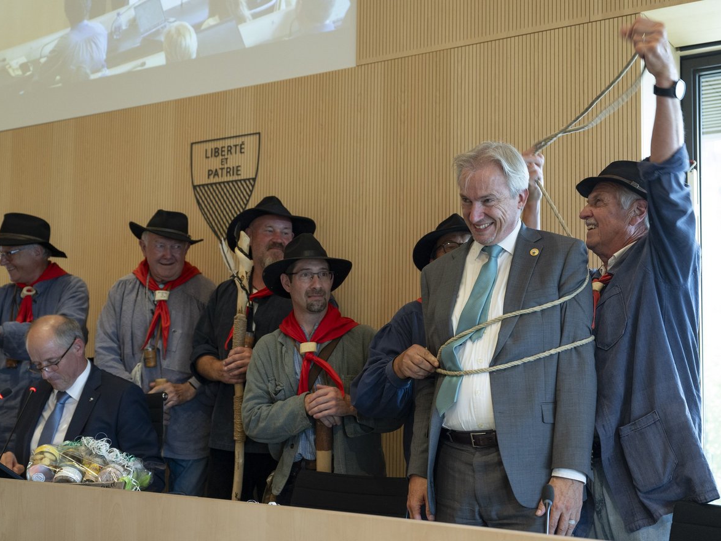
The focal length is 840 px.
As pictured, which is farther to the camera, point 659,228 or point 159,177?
point 159,177

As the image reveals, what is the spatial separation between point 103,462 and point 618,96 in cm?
262

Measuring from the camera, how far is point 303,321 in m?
3.53

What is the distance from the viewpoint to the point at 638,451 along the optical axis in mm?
2389

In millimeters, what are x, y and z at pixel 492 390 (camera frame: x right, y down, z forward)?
(386, 352, 2469)

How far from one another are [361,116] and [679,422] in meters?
2.55

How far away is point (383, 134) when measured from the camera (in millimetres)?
4324

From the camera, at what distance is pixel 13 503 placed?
2.48 meters

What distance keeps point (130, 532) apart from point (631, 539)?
1397 millimetres

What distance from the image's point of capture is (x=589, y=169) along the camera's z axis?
12.2 ft

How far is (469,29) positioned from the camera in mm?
4113

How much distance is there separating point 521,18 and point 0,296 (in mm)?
3167

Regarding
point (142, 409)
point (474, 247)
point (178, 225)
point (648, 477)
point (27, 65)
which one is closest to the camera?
point (648, 477)

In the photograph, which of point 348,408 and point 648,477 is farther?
point 348,408

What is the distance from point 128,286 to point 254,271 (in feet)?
2.49

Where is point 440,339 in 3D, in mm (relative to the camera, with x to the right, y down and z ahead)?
(255, 219, 2686)

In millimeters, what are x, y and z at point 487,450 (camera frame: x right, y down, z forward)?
(373, 531, 2479)

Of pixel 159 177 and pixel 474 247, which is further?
pixel 159 177

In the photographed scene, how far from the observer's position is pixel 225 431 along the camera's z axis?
3877mm

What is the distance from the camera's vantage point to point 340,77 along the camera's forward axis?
4508mm

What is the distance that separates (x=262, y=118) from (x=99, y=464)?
2444 millimetres

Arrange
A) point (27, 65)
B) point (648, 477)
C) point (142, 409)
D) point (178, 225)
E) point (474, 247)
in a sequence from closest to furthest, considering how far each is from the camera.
1. point (648, 477)
2. point (474, 247)
3. point (142, 409)
4. point (178, 225)
5. point (27, 65)

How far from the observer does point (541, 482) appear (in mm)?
2397
